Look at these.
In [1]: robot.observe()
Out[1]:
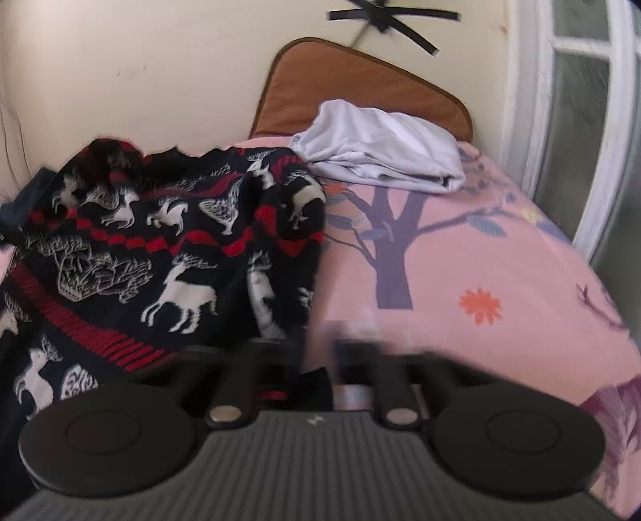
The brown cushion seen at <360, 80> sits 38.5 centimeters from the camera.
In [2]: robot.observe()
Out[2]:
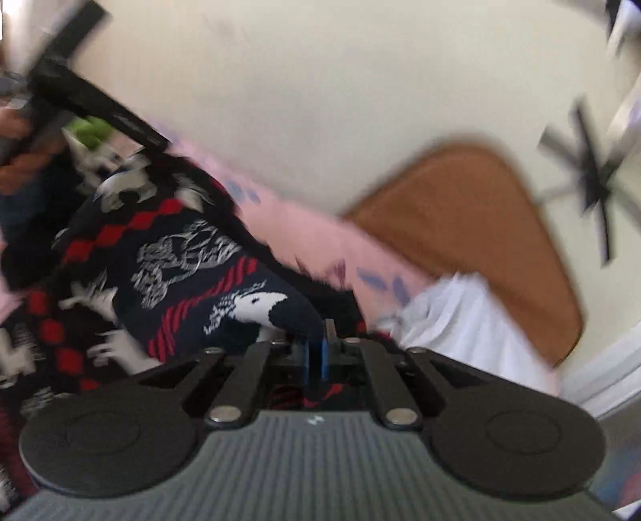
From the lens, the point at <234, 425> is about 5.4 centimeters away.
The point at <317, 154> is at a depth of 29.8 centimeters.
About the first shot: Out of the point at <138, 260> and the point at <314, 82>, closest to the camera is the point at <138, 260>.
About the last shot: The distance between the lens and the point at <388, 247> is 33.4 centimeters.
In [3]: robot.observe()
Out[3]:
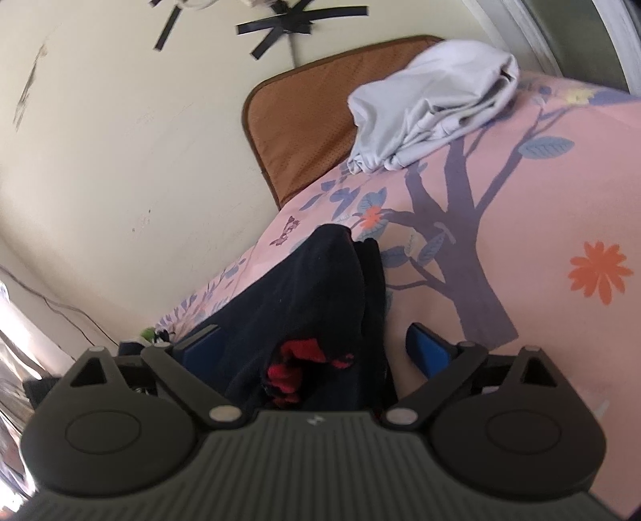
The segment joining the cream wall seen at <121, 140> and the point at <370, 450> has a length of 63.9 centimeters.
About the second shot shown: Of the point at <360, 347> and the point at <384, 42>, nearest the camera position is the point at <360, 347>.
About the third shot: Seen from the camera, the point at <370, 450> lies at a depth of 4.8 centimeters.
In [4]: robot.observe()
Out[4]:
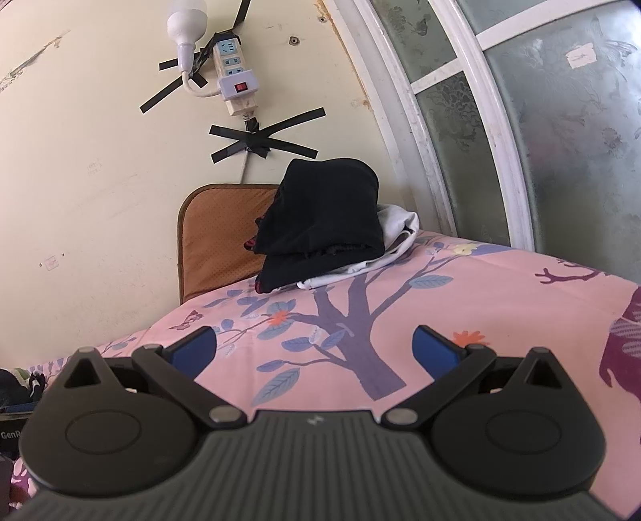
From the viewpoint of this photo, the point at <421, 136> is 49.4 centimeters away.
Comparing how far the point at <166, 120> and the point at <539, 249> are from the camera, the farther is the point at <166, 120>.
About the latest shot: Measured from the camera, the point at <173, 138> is 46.6 centimeters away.
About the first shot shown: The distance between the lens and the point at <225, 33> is 37.0 centimeters.
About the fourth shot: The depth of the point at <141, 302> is 44.3 centimeters.
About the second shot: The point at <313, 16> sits 21.3 centimeters from the camera.
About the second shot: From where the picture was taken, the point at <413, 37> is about 21.2 centimeters away.
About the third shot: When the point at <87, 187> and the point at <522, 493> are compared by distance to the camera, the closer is the point at <522, 493>.
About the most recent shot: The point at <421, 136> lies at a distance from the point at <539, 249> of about 29.5 centimeters.
